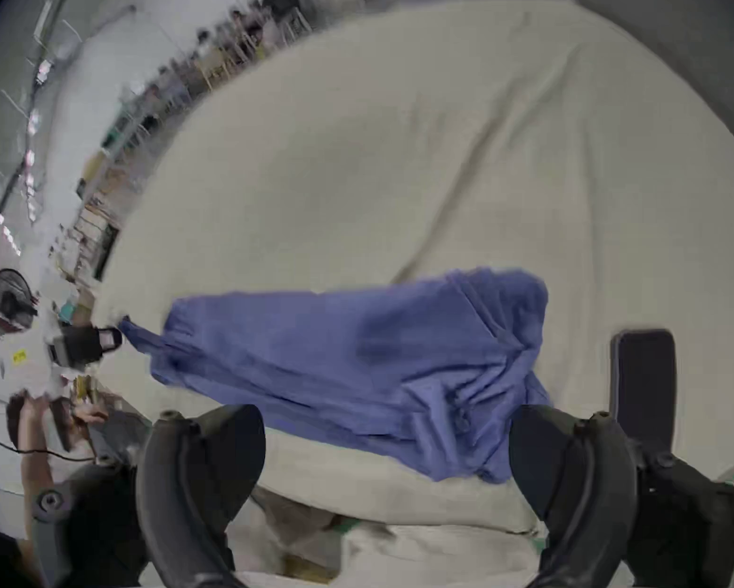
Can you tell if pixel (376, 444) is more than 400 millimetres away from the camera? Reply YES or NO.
NO.
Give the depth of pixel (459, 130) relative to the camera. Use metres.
0.301 metres.
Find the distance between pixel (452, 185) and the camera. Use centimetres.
27.4 centimetres.
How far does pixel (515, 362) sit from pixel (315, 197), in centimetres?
31.4 centimetres.
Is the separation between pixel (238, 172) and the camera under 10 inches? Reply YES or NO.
NO.
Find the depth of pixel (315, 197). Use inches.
13.8 inches.
